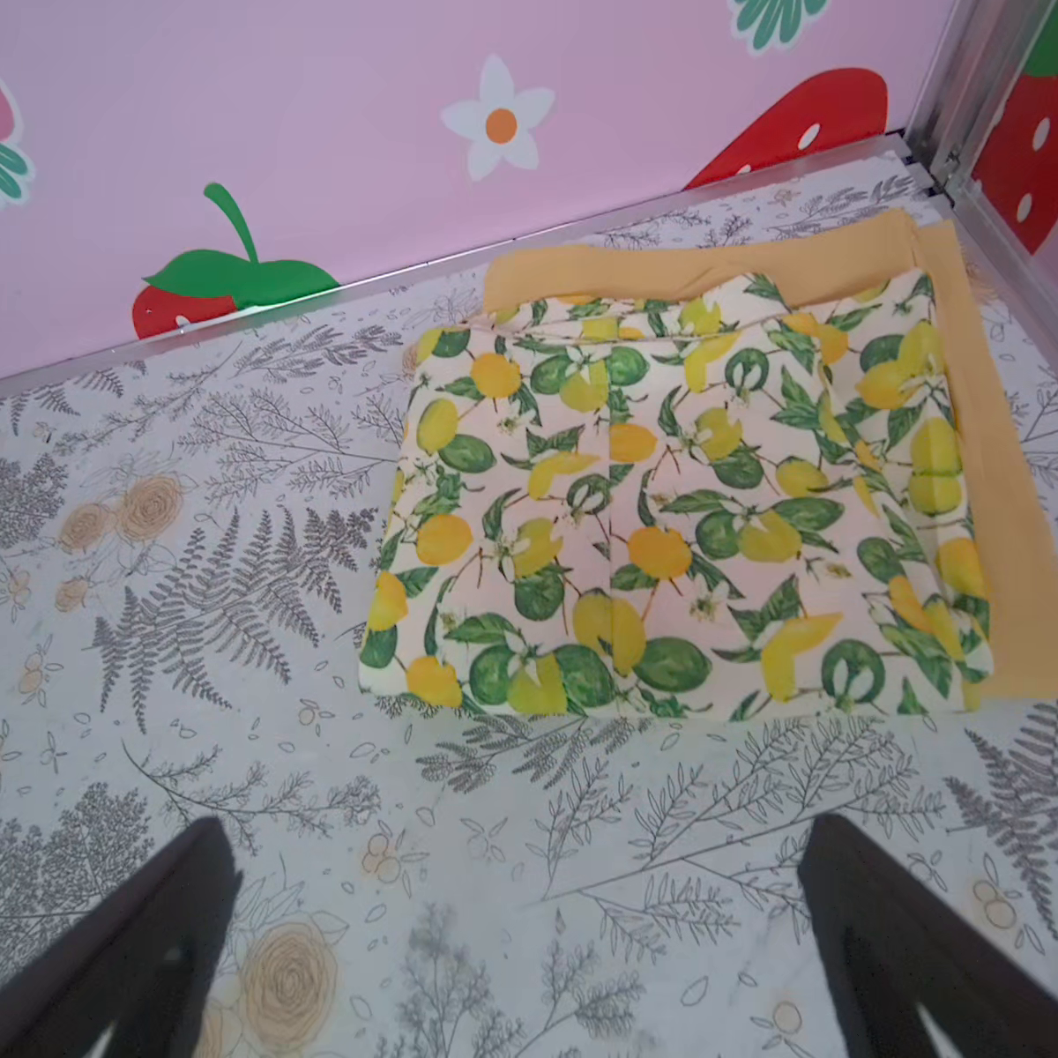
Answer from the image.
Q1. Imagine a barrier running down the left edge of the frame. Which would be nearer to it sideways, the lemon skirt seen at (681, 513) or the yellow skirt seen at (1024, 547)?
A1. the lemon skirt

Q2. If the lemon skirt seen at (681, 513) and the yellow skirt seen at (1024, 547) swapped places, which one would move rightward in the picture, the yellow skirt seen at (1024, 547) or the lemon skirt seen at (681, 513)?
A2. the lemon skirt

